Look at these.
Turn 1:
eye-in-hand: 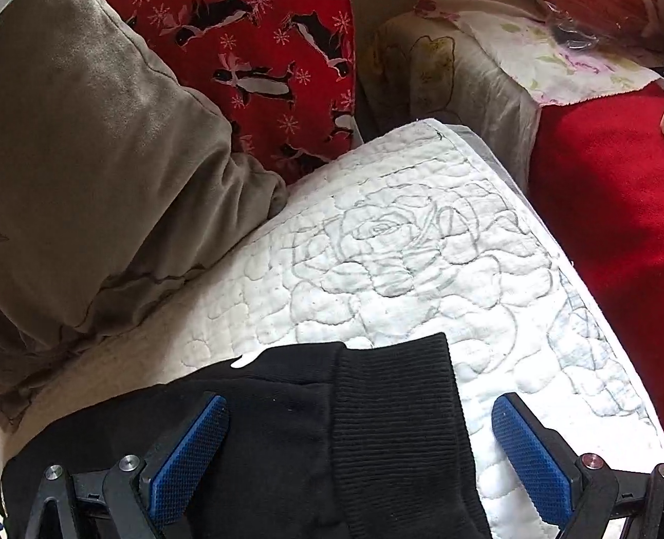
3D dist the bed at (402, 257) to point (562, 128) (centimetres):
19.1
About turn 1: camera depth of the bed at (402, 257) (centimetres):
14.3
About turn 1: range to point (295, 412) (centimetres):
10.9
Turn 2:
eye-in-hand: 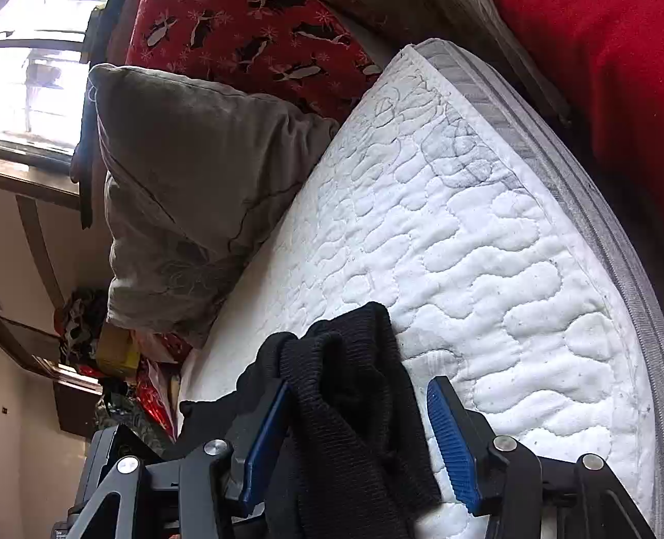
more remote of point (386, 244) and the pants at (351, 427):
point (386, 244)
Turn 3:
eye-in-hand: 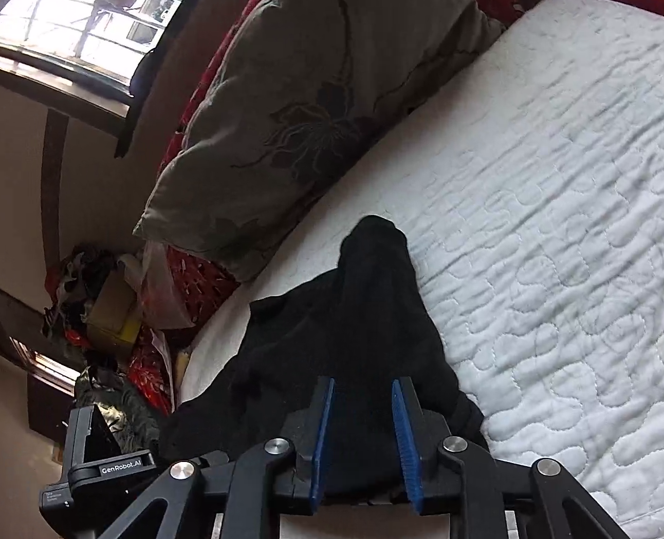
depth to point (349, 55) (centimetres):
31.4
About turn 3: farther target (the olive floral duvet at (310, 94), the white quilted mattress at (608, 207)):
olive floral duvet
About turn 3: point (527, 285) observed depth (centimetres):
14.6
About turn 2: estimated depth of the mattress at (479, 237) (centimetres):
12.1
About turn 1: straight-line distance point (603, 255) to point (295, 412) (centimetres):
24.4
